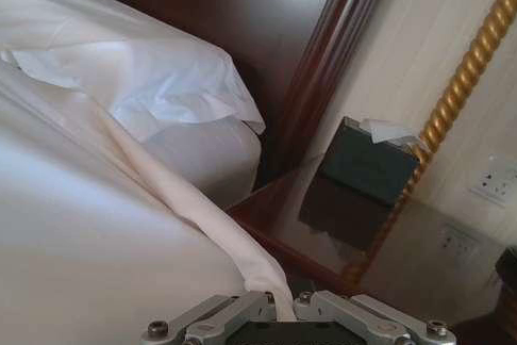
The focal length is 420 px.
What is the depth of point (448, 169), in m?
0.853
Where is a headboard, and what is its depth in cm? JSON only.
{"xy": [284, 0], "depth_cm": 82.2}
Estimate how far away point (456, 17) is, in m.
0.788
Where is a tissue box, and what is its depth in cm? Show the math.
Location: (377, 170)
Opposite edges: (356, 190), (379, 143)
Span in pixels = √((379 - 356)² + (190 - 143)²) = 52 px
Real span ≈ 8.5 cm
Depth = focal length × real span / span in pixels = 420 × 8.5 / 52 = 68.7 cm
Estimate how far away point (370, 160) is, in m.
0.683
